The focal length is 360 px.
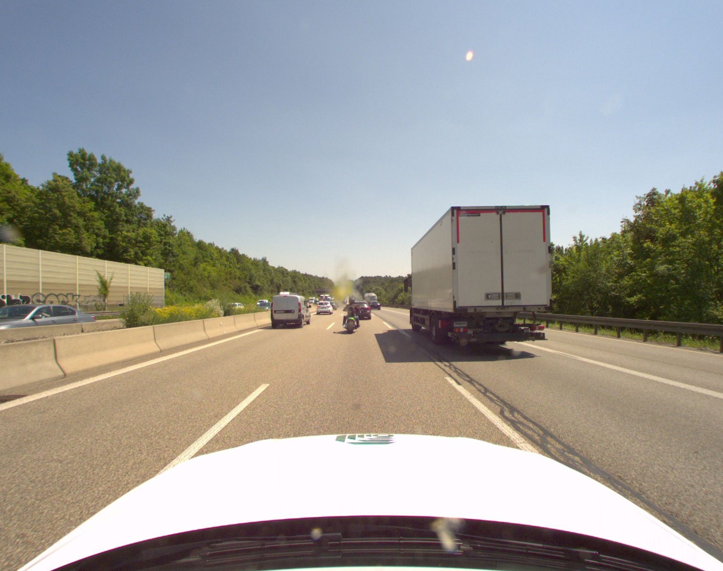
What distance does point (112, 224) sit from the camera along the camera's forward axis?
4216cm

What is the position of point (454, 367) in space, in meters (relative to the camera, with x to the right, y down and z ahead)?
(2.08, 1.82, 7.95)

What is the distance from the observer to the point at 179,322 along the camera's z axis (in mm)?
13165

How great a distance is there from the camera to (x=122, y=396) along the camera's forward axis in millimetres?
5774

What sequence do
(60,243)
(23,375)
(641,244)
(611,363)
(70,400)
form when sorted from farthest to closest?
(60,243) > (641,244) > (611,363) > (23,375) > (70,400)

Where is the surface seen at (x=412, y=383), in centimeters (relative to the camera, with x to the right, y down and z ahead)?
(91, 175, 635)

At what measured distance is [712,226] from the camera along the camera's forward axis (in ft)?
60.2

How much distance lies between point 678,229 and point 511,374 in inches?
932

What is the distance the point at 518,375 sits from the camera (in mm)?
6892

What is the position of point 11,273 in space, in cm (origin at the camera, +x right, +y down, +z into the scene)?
(-2645, -86, 2696)

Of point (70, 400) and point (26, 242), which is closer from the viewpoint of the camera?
point (70, 400)

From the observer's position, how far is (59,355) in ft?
24.2

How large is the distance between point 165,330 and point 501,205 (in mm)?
10708

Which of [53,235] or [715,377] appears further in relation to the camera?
[53,235]

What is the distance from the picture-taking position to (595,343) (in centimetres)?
1166

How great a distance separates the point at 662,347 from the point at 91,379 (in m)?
14.8

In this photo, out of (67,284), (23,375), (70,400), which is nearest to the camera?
(70,400)

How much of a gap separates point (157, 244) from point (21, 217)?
16.6m

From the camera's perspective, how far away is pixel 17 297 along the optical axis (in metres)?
27.3

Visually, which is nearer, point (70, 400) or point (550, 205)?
point (70, 400)

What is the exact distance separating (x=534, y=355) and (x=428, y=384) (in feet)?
14.7

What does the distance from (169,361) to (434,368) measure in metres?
6.79

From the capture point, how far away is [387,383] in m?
6.46
